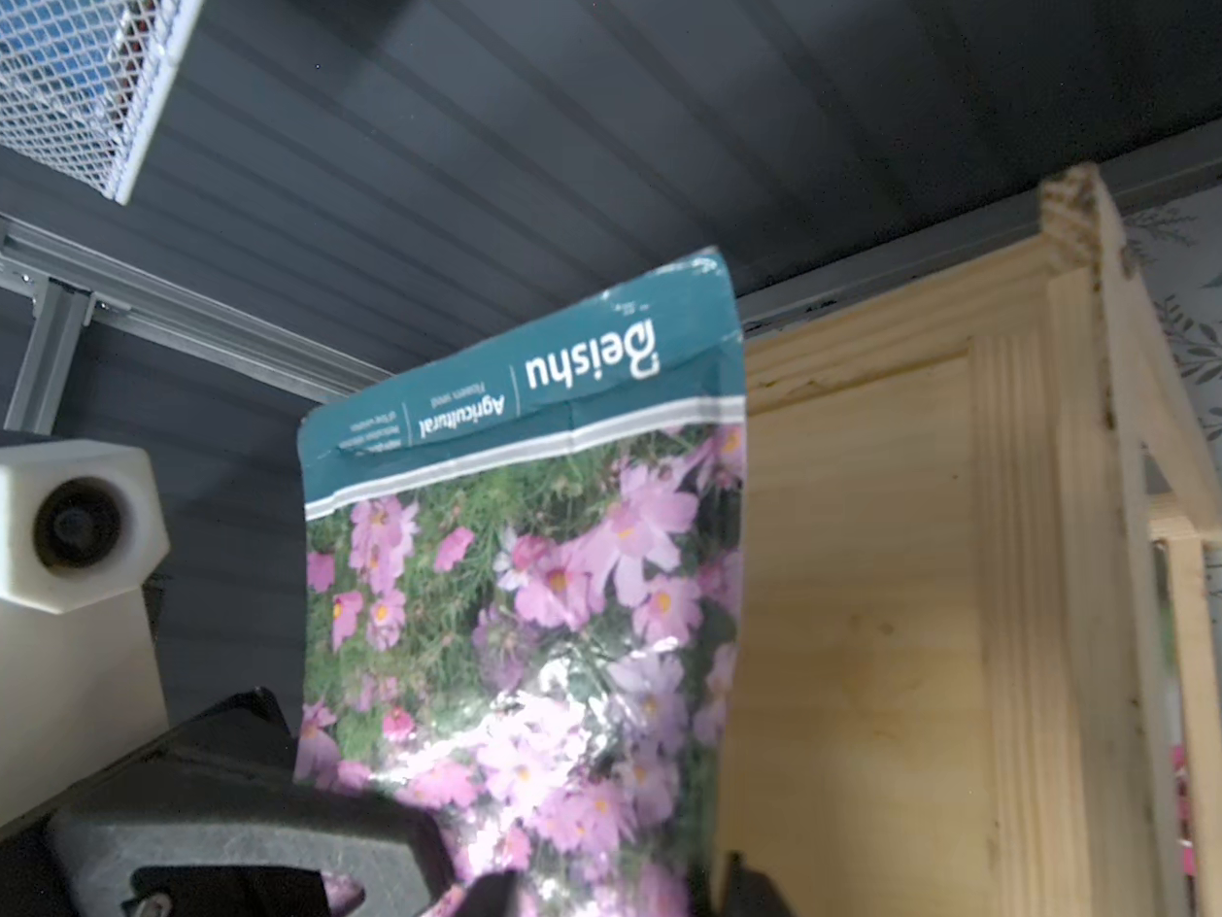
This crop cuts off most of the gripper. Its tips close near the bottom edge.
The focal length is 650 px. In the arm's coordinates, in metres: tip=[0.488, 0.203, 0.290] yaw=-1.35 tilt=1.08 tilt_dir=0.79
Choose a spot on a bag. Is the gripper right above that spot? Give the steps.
Bag: at (531, 590)
Spot straight below the gripper: (631, 907)
Offset right in the image ≈ -0.016 m
Offset up in the image ≈ 0.047 m
Image right, in the arm's axes = (cos(yaw), sin(yaw)) = (cos(-1.35), sin(-1.35)) = (0.219, -0.976)
Image up, in the arm's axes = (-sin(yaw), cos(yaw)) = (0.976, 0.219)
Move = offset right × image right + offset up × image up = -0.016 × (0.219, -0.976) + 0.047 × (0.976, 0.219) = (0.042, 0.026) m
New position = tip + move = (0.488, 0.203) + (0.042, 0.026) = (0.530, 0.229) m
Length of the move = √(0.042² + 0.026²) = 0.049 m
Lined up (within 0.02 m)? 0.049 ≥ 0.02, so no
